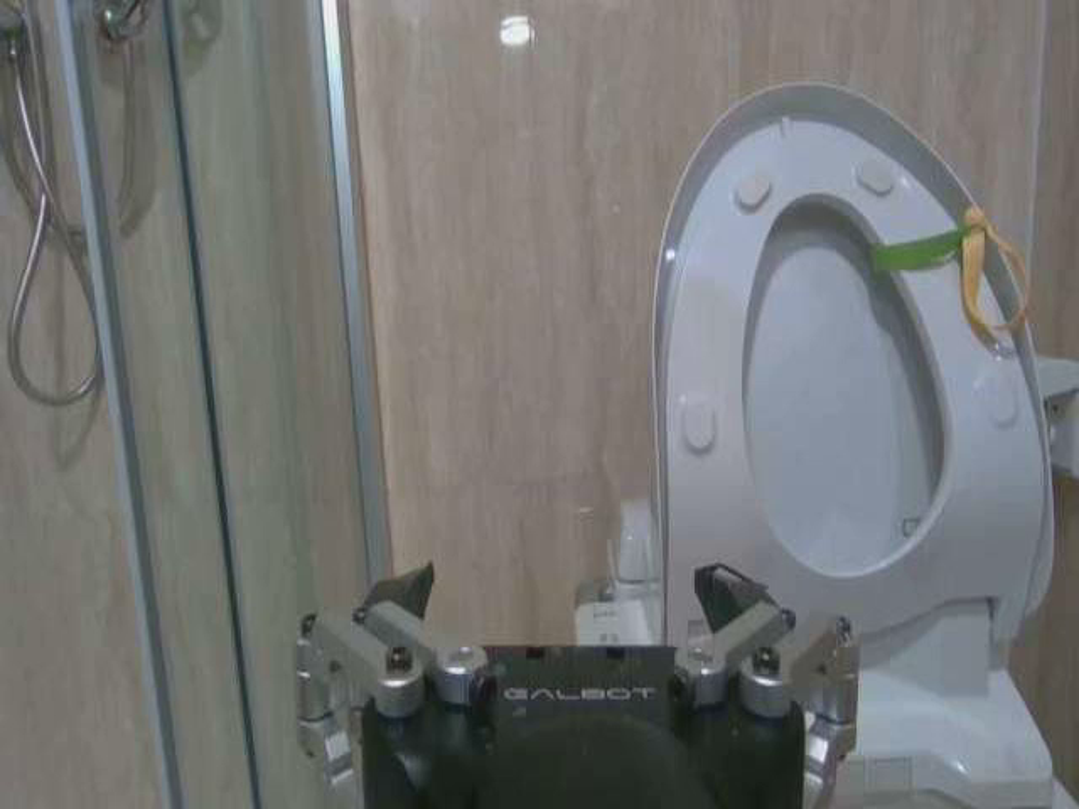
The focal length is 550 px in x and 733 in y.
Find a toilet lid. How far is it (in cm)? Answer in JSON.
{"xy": [852, 447], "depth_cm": 60.1}
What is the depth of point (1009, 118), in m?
0.826
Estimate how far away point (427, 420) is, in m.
0.893
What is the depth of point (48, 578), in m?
0.917
